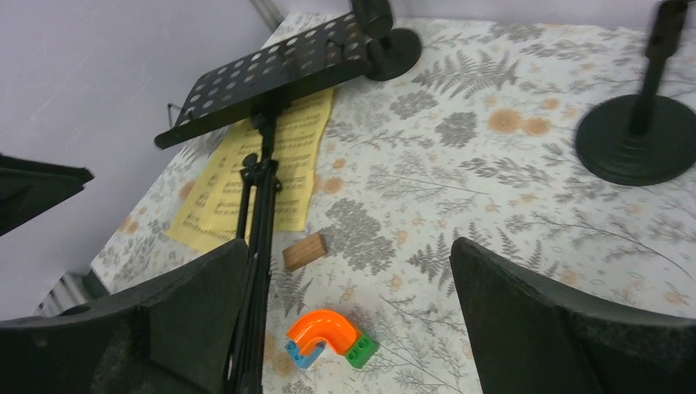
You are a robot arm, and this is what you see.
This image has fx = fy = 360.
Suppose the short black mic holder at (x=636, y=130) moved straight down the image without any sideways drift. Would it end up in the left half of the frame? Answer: No
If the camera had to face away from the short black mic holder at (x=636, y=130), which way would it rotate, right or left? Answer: Left
